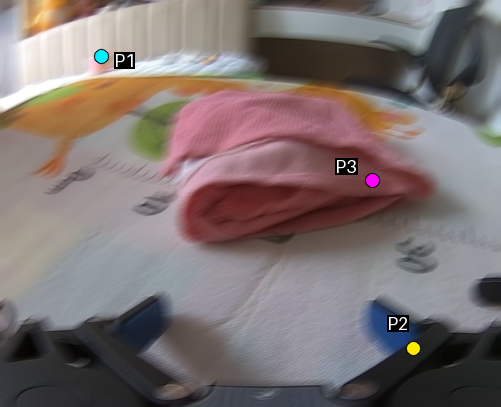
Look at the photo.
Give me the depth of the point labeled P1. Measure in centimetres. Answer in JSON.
{"value_cm": 126}
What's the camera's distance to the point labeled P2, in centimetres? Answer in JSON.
{"value_cm": 7}
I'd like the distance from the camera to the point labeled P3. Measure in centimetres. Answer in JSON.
{"value_cm": 22}
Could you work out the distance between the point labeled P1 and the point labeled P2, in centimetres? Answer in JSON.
{"value_cm": 160}
